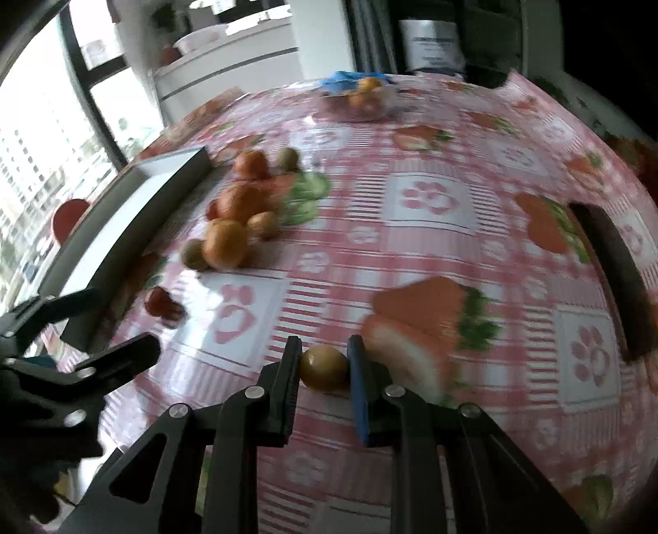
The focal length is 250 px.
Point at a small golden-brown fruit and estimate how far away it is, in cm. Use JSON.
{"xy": [323, 366], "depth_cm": 9.9}
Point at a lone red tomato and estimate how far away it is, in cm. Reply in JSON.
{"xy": [161, 303], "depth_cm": 16.2}
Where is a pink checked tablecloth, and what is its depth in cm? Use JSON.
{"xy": [427, 263], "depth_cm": 15.4}
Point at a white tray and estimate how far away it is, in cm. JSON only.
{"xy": [136, 229], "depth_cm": 21.1}
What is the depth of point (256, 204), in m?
0.200
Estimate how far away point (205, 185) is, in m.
0.277
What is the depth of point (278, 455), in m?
0.104
